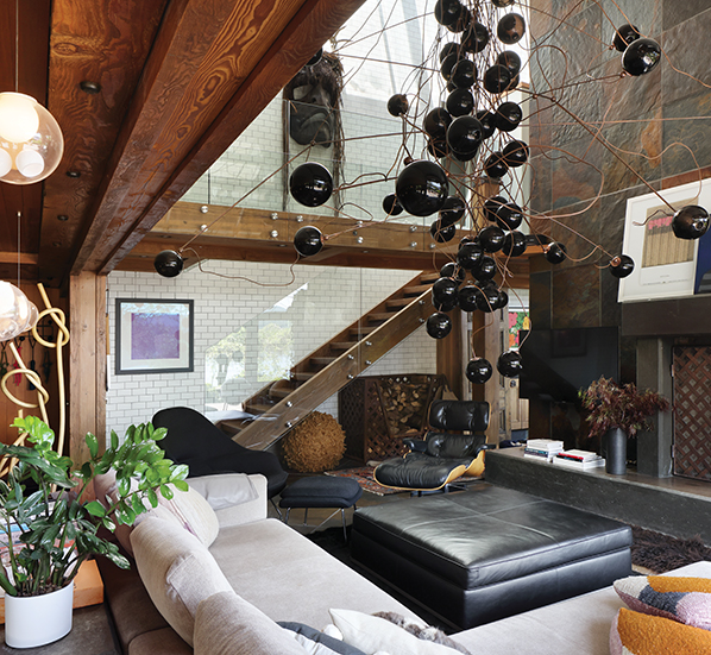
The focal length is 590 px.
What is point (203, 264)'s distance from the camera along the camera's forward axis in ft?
20.2

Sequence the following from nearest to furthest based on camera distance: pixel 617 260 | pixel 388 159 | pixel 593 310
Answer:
1. pixel 617 260
2. pixel 593 310
3. pixel 388 159

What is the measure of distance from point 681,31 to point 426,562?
183 inches

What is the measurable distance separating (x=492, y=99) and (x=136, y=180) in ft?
5.36

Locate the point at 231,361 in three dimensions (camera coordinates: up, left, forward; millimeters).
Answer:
(-349, 1254, 6070)

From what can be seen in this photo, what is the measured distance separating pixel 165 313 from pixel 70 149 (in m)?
3.97

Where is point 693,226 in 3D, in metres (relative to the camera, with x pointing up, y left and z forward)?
(0.41, -1.36, 2.34)

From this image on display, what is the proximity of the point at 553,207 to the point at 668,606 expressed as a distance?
188 inches

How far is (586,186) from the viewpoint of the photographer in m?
5.59

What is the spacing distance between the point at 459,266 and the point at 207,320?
12.2 feet

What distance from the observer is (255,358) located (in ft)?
20.3

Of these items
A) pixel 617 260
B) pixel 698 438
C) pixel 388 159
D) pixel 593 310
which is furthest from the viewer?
pixel 388 159

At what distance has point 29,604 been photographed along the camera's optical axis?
1.65m

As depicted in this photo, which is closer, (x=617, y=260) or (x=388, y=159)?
(x=617, y=260)

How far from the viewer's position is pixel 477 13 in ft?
7.91

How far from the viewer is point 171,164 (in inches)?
91.9

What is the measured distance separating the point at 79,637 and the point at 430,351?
727 cm

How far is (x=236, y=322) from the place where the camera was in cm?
615

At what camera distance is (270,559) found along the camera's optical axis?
278 centimetres

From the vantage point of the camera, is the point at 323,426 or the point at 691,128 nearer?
the point at 691,128

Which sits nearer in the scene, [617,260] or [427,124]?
[427,124]

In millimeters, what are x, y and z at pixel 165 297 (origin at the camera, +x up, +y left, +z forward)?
(309, 1963, 6239)

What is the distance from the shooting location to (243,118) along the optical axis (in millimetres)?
1888
